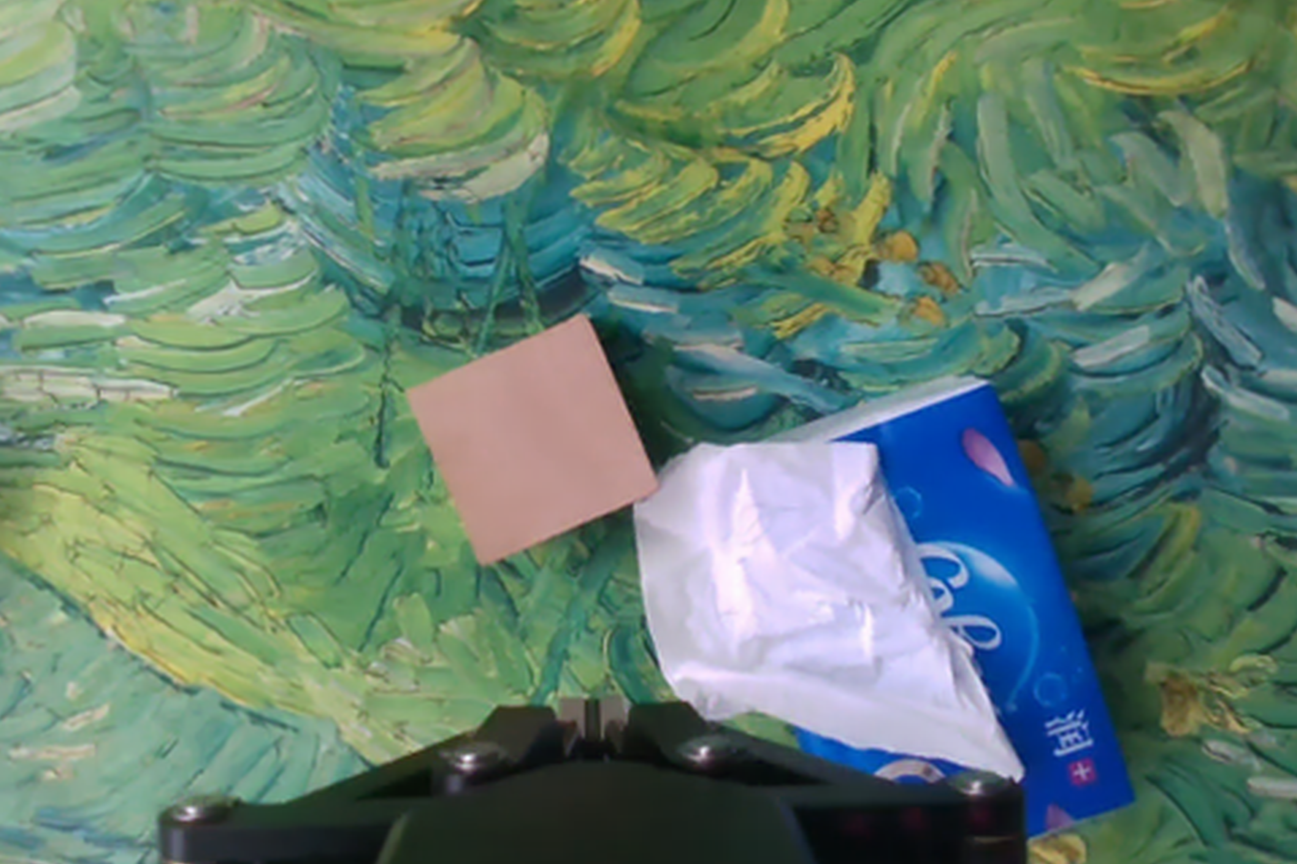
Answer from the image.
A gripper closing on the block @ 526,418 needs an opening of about 59 millimetres.
